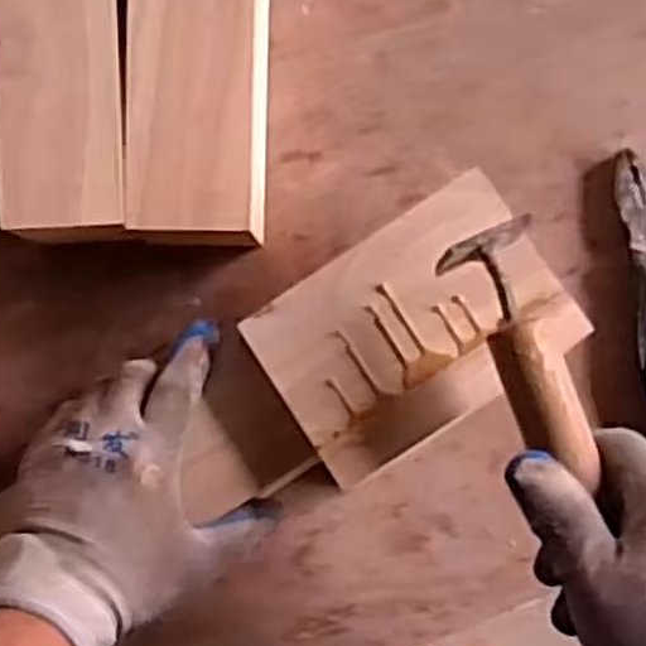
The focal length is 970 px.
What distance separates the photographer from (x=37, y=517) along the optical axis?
49.8 cm

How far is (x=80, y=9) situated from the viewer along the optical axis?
21.65 inches

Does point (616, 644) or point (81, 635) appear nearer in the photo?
point (616, 644)

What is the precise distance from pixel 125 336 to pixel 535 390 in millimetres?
282

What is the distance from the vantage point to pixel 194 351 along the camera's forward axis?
0.533 m

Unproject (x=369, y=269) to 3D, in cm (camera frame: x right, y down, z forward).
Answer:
(2.4, -2.8, 52.1)

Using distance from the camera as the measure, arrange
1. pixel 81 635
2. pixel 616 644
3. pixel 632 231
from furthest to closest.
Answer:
pixel 632 231
pixel 81 635
pixel 616 644

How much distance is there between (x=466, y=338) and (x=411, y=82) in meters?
0.195

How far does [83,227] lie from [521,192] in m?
0.267

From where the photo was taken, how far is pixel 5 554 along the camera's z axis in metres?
0.486

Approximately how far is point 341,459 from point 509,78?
272 mm

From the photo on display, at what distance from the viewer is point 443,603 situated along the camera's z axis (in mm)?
613

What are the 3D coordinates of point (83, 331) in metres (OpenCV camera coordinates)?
(-0.154, 0.005, 0.621)

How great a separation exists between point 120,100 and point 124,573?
26.0 cm

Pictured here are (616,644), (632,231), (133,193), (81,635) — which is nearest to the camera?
(616,644)

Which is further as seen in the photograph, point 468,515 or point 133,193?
point 468,515

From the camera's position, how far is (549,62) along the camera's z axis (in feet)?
2.058

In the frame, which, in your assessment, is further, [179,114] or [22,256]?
[22,256]

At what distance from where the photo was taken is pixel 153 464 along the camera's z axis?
1.614ft

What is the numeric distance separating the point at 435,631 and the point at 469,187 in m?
0.283

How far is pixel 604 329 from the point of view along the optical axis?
2.002ft

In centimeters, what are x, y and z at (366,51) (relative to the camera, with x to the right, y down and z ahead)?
(2.7, -16.9, 62.6)

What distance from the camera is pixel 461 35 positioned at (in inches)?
24.62
